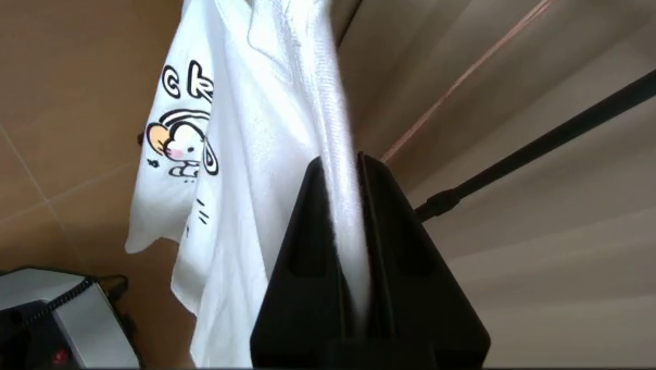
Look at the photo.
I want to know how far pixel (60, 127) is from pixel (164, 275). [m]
Close to 0.629 meters.

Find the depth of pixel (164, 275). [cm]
The depth is 110.5 centimeters.

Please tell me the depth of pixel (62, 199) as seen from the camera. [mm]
Pixel (62, 199) sits about 1075 millimeters away.

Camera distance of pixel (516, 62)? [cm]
Pixel (516, 62) sits about 62.0 centimeters away.

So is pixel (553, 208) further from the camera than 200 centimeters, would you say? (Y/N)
N

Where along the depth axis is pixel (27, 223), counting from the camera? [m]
Looks like 1.013 meters.

